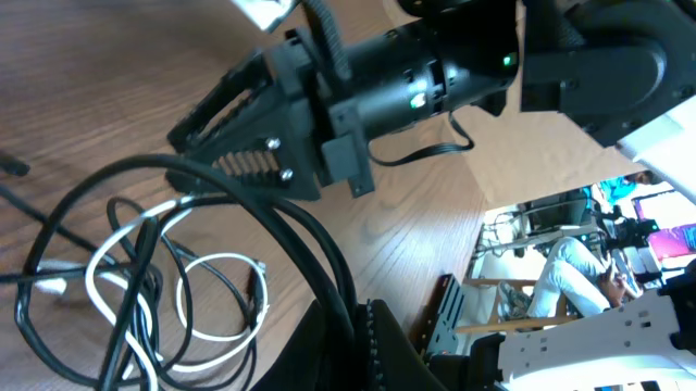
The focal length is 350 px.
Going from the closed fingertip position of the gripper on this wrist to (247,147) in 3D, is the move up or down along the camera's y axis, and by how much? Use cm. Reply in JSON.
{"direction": "up", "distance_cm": 5.8}

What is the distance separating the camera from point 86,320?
10.79 inches

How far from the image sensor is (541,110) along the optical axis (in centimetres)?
18.0

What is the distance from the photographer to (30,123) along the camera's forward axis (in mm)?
283

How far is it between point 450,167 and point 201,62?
60.6cm

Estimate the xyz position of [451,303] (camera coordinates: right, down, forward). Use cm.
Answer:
(18.6, 19.8, 64.8)

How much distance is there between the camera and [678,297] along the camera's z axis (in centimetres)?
29.5

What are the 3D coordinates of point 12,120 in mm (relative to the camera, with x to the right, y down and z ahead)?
(-266, -60, 275)

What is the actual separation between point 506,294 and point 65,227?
8.132ft

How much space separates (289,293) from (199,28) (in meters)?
0.340

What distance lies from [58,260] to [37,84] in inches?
5.88

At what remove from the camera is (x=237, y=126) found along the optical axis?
0.167 m

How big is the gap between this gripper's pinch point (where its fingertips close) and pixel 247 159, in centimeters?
11.5

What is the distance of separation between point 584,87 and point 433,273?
538mm

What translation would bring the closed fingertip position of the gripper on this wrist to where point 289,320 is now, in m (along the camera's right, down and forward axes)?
(-0.070, 0.111, 0.313)

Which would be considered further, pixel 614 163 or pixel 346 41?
pixel 614 163

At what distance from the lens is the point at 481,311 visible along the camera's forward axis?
253.1cm

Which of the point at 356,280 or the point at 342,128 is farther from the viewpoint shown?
the point at 356,280

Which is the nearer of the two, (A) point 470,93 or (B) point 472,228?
(A) point 470,93

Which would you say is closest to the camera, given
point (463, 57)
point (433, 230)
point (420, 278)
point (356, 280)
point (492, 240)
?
point (463, 57)

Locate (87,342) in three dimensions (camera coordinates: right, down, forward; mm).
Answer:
(-204, 114, 271)

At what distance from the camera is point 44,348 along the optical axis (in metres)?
0.251

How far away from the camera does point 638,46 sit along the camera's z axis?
14.7cm

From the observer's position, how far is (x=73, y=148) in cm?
29.9

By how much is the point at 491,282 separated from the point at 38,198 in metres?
2.612

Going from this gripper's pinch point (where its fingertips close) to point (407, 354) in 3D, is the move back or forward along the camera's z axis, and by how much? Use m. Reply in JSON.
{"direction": "back", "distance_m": 0.029}

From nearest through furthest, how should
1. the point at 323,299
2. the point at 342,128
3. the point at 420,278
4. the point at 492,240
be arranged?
the point at 323,299, the point at 342,128, the point at 420,278, the point at 492,240
